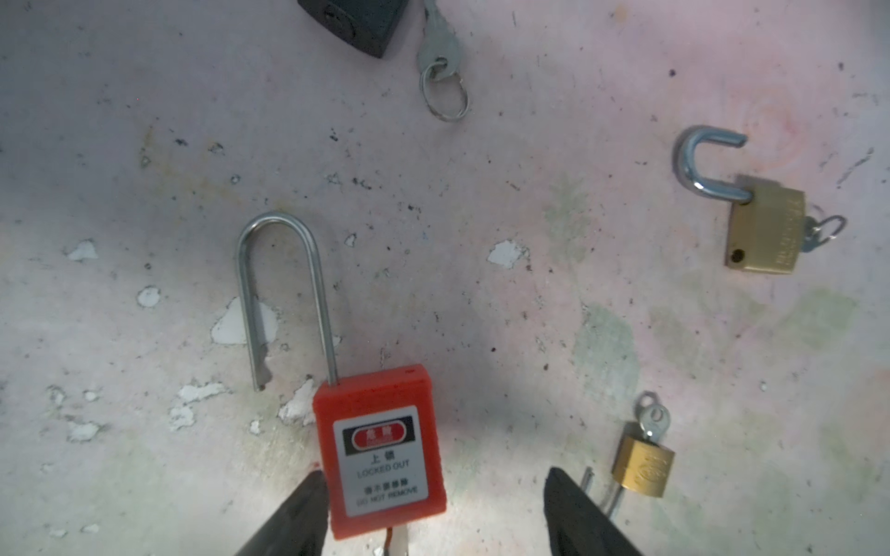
If you faced the camera, which of your ears, left or right, would be nearer to the small brass padlock @ (642,464)?

left

Sweeping a sheet leftward across the whole view, which ends up covered first: the small brass padlock @ (642,464) or the red padlock @ (380,452)?

the small brass padlock

